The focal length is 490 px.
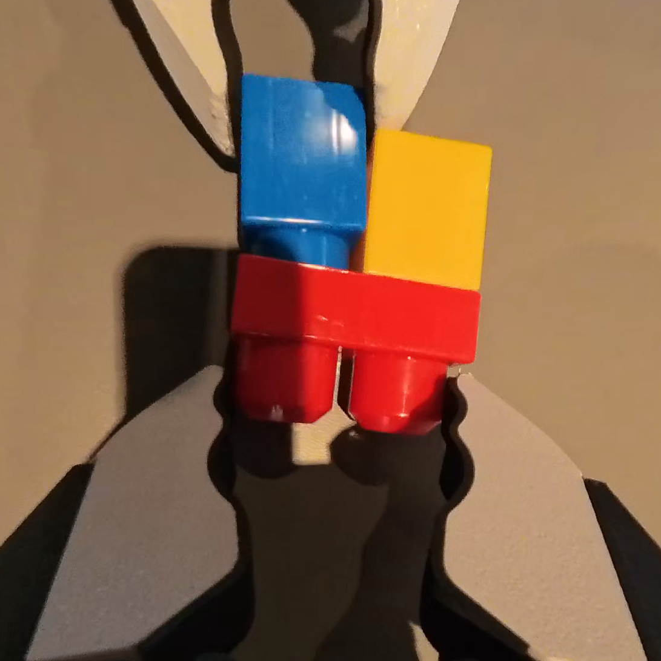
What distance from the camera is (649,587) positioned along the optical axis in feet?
0.216

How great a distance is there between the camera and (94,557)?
6.9 cm

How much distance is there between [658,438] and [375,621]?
0.118 meters

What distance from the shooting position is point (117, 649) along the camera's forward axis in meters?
0.056

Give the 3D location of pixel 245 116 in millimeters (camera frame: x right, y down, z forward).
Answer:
(-20, -51, 130)

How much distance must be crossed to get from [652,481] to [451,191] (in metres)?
0.125

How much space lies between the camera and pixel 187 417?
0.103 metres

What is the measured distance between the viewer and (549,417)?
0.162 m

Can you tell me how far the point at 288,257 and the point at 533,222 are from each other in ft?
0.314

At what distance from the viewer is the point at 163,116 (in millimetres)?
160

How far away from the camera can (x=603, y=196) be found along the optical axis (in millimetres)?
182

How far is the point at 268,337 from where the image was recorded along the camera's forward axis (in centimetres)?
12.0

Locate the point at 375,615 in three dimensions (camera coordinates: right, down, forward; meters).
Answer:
(0.014, 0.088, 0.139)

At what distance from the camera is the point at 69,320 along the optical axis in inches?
5.61

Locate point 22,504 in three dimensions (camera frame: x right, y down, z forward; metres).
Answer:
(-0.085, 0.048, 0.130)
